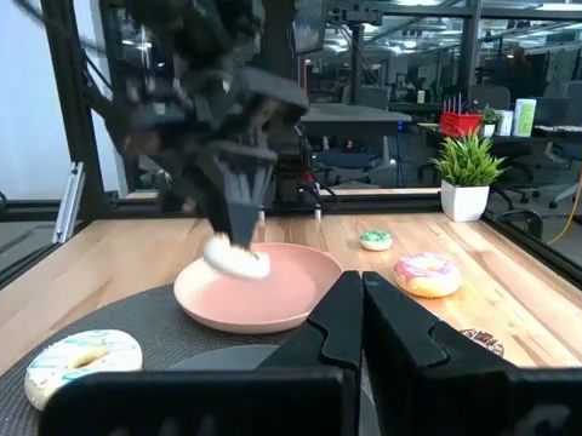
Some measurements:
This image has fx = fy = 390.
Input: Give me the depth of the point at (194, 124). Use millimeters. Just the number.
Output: 300
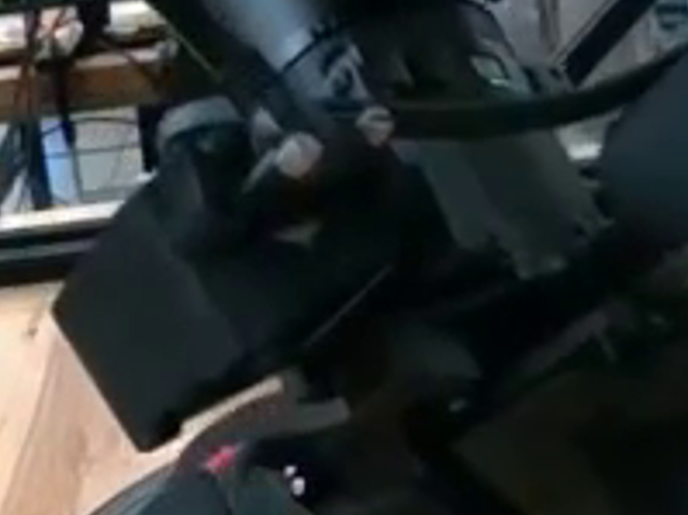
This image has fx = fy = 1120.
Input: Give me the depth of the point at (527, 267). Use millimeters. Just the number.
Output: 201
